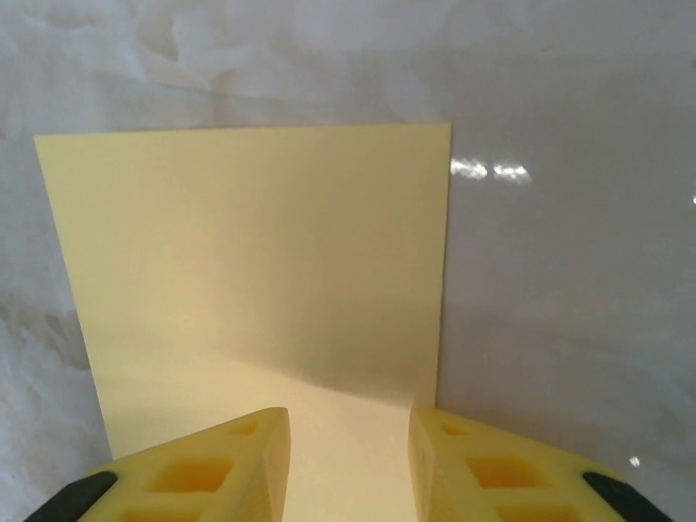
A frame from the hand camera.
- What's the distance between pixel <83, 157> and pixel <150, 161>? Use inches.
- About 1.1 in.
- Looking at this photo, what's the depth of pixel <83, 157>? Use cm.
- About 12.8 cm.
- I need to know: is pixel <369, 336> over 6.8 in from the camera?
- No.
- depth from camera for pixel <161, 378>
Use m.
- About 0.139 m.
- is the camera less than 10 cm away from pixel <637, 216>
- Yes.
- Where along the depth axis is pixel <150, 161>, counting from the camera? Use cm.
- About 11.6 cm.
